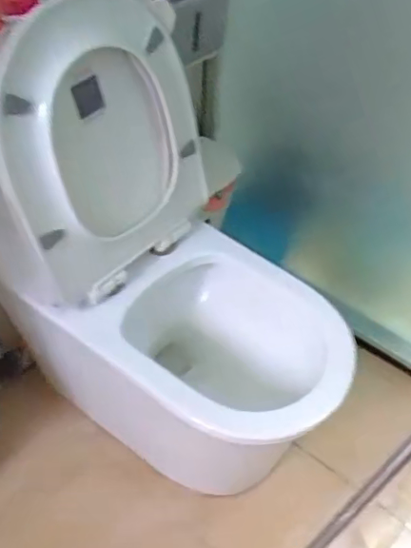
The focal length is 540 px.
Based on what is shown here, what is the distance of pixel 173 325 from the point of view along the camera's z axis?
3.698ft

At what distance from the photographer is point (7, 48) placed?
66.4 cm

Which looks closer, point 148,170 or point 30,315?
point 148,170

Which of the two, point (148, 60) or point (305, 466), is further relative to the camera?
point (305, 466)

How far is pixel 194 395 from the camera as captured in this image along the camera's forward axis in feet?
2.754

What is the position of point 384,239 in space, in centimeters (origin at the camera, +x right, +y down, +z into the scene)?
(44.0, -8.4, 133.4)

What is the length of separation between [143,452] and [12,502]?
0.281 meters

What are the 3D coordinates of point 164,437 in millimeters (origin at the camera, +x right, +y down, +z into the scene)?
(-89, 352, 1150)

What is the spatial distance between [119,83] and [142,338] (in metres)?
0.508

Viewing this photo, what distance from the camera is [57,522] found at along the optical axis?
1.073 m

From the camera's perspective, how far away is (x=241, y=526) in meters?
1.103

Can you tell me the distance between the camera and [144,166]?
92.7cm

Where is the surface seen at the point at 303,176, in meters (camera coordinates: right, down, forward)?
(0.257, -0.256, 1.442)

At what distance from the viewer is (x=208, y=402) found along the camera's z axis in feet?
2.738

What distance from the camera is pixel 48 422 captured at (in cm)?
122.3

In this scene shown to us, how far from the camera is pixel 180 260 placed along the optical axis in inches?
41.95

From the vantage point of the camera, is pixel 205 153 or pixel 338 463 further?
pixel 205 153

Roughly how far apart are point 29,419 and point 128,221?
566 millimetres

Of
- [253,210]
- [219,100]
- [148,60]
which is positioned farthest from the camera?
[253,210]

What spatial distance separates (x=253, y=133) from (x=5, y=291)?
0.653 meters

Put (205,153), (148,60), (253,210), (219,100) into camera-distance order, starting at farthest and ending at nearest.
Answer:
1. (253,210)
2. (205,153)
3. (219,100)
4. (148,60)

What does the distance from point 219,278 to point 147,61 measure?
1.443 ft

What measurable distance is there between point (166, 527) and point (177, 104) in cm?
83.0
